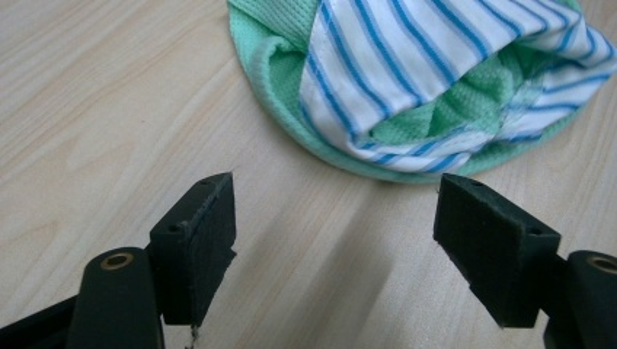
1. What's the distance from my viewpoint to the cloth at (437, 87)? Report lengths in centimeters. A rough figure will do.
13 centimeters
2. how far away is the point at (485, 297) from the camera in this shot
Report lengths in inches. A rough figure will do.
3 inches
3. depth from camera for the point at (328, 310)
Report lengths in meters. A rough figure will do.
0.12 meters
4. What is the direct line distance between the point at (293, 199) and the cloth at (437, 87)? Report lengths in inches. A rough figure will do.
3 inches
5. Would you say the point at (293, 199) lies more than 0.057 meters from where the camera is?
yes
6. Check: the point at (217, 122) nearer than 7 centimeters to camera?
no
